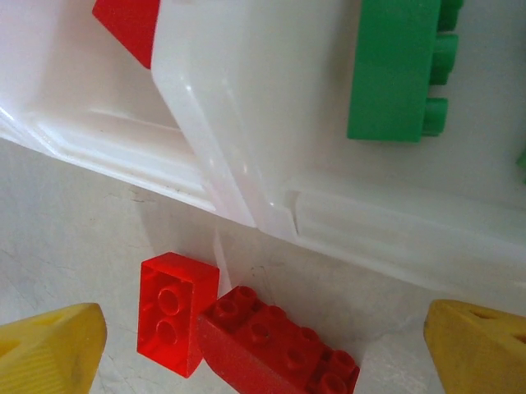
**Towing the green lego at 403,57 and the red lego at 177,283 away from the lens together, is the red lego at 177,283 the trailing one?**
No.

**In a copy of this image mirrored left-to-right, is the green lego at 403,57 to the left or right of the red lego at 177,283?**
Left.

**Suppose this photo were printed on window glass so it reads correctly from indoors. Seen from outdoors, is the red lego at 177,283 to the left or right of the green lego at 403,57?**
Right.

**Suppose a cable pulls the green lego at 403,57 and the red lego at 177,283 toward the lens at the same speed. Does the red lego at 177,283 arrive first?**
No.

